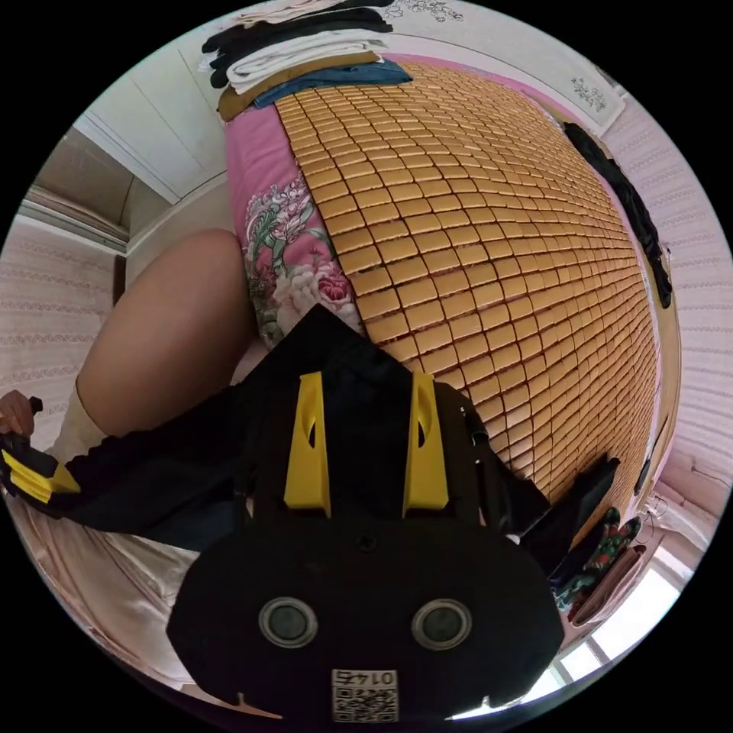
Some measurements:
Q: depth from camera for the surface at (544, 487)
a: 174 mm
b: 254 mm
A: b: 254 mm
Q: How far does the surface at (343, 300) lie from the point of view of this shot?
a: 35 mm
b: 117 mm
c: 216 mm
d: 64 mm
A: c: 216 mm
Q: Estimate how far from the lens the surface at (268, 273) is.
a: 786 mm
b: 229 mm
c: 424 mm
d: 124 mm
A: b: 229 mm
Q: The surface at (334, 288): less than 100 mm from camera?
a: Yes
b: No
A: b: No
